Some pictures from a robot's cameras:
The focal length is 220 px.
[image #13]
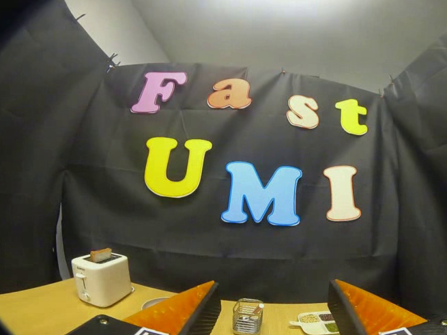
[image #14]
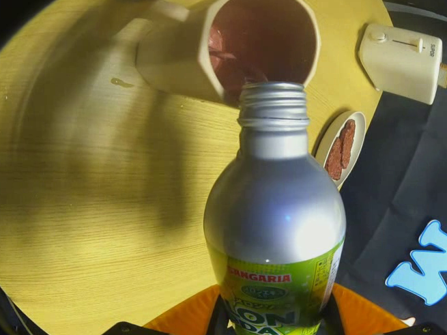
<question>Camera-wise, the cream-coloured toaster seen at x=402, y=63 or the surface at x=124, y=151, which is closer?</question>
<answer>The surface at x=124, y=151.</answer>
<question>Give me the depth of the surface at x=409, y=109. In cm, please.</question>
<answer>~55.0 cm.</answer>
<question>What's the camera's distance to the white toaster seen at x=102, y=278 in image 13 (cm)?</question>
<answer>~54.2 cm.</answer>
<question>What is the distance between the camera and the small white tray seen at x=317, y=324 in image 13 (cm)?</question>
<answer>~42.7 cm.</answer>
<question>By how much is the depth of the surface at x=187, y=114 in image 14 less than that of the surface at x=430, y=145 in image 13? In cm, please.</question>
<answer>34.7 cm.</answer>
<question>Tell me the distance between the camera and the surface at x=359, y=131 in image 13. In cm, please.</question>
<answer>~91.1 cm.</answer>
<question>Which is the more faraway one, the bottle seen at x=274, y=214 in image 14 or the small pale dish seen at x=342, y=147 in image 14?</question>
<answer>The small pale dish.</answer>
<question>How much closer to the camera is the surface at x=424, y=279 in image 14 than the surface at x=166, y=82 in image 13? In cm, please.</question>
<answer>87.2 cm.</answer>
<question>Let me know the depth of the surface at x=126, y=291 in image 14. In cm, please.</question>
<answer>~23.0 cm.</answer>
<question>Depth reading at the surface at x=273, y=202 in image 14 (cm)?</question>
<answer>~7.3 cm.</answer>
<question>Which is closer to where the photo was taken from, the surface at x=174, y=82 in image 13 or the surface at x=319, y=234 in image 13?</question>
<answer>The surface at x=319, y=234 in image 13.</answer>
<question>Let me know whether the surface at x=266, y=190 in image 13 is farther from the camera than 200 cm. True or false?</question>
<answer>False.</answer>
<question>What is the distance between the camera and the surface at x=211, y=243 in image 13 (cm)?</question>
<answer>~87.5 cm.</answer>
